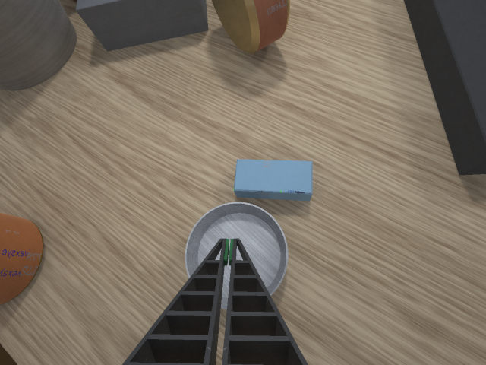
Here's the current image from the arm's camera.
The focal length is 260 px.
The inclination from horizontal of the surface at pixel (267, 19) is 84 degrees.
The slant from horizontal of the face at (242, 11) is 90 degrees.
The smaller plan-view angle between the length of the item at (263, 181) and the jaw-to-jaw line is 5 degrees.
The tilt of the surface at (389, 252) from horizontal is 0 degrees.
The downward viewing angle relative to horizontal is 69 degrees.
